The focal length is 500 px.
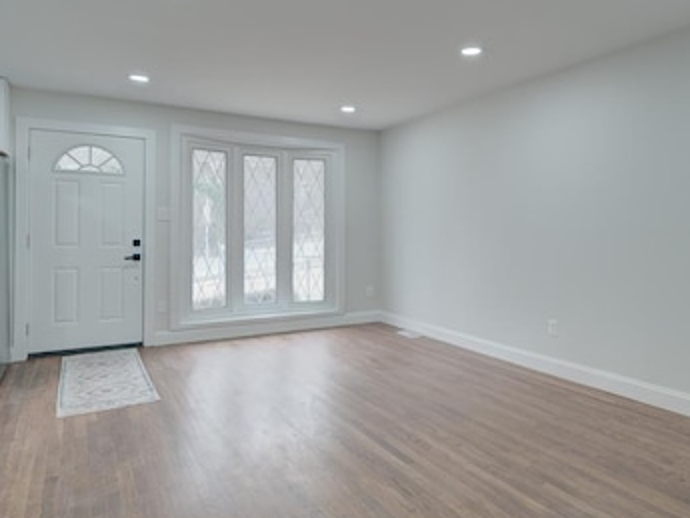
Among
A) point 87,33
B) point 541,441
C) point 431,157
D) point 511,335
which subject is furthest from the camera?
point 431,157

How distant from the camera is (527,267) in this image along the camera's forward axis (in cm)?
431

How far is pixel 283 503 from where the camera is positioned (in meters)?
2.41

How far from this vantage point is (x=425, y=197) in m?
5.71

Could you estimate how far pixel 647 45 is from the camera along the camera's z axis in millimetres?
3181

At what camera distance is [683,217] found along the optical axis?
303cm

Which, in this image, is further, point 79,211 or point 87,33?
point 79,211

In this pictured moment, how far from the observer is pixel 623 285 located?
3.46 metres

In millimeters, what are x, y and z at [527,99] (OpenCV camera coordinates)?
(1660, -1447, 4205)

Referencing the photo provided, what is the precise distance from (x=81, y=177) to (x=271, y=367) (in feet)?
8.84

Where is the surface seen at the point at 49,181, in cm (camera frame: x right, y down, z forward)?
(-277, -78, 520)

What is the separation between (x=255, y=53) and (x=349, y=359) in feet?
9.23

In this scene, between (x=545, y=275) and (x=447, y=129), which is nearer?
(x=545, y=275)

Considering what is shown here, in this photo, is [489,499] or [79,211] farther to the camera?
[79,211]

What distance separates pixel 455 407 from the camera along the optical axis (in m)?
3.49

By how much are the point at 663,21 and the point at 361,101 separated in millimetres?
2854

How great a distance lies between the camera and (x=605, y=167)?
140 inches

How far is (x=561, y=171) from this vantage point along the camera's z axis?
3920 mm

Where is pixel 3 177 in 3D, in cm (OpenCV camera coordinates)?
(-288, -73, 472)

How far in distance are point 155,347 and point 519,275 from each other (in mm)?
3784

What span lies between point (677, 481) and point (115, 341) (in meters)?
5.06

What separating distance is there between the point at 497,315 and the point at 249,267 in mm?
2966

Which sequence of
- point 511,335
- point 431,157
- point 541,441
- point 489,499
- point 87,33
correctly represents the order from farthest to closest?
point 431,157
point 511,335
point 87,33
point 541,441
point 489,499
